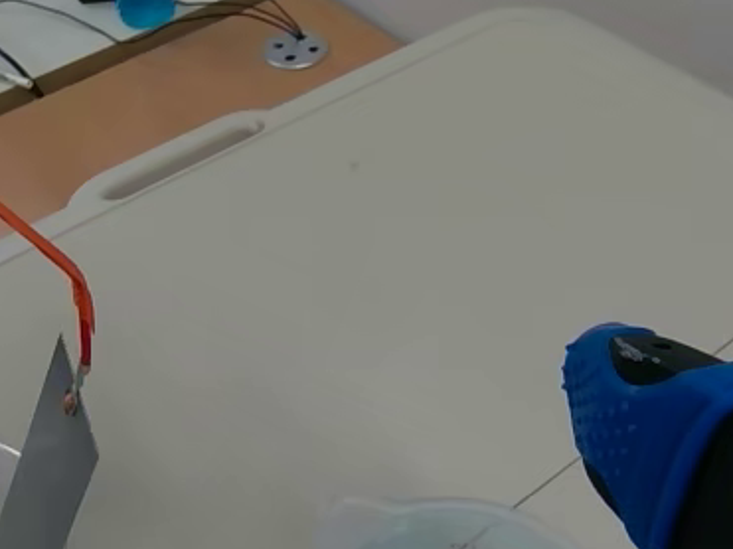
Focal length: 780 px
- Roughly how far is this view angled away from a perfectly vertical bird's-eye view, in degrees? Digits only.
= 42
